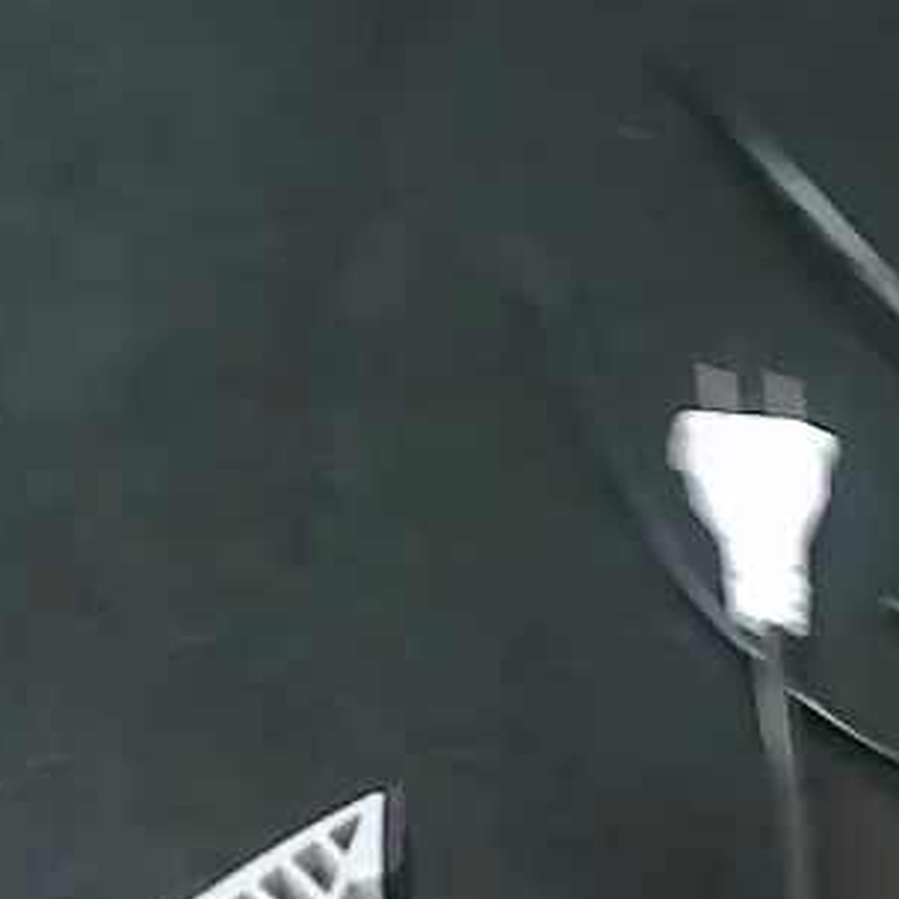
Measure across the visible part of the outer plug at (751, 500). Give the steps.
Physical size ≈ 2.4 cm
Edge pixels: (687, 489), (824, 513)
Apparent size = √((824 − 687)² + (513 − 489)²) = 139 px
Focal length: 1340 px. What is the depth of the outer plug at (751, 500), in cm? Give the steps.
Distance from the camera = focal length × physical size ÷ apparent size = 1340 × 2.4 ÷ 139 = 23.1 cm
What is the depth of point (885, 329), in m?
0.261
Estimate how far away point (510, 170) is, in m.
0.268
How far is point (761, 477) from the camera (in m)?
0.237
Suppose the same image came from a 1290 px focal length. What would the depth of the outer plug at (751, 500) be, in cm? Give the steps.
Distance from the camera = focal length × physical size ÷ apparent size = 1290 × 2.4 ÷ 139 = 22.3 cm
